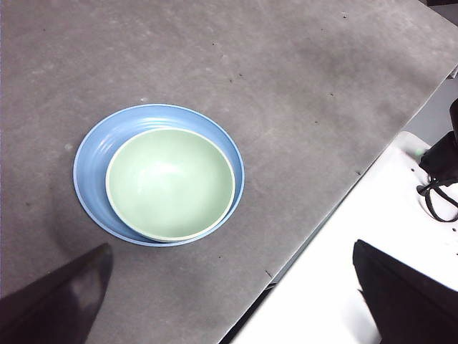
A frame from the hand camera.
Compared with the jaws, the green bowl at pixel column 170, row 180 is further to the left in the image.
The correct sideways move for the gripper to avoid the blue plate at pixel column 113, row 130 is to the right.
